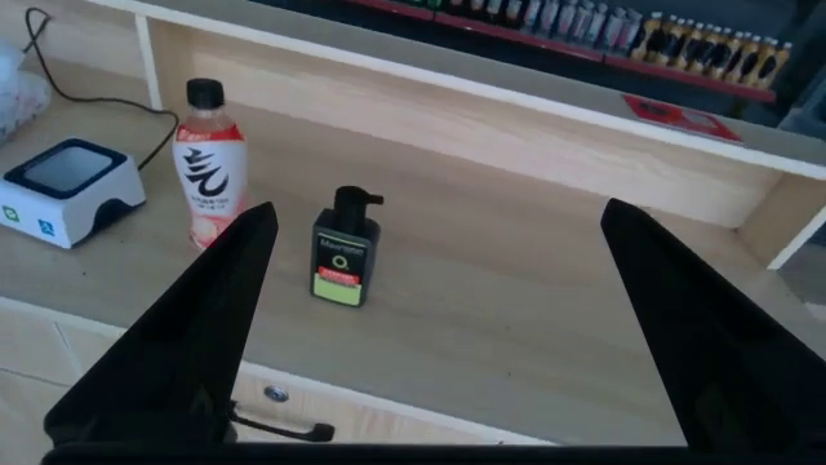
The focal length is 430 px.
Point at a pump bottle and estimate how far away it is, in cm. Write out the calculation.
Pixel: (343, 252)
Edge pixels: (312, 237), (376, 251)
Span in the image = √((376 - 312)² + (251 - 237)²) = 66 px
Real span ≈ 6.4 cm
Depth = focal length × real span / span in the image = 430 × 6.4 / 66 = 41.7 cm
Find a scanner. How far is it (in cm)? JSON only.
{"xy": [65, 187], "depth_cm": 44.8}
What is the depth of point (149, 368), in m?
0.07
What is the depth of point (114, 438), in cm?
6.0
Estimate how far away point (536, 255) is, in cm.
61.6
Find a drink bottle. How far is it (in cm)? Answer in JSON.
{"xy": [211, 162], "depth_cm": 37.1}
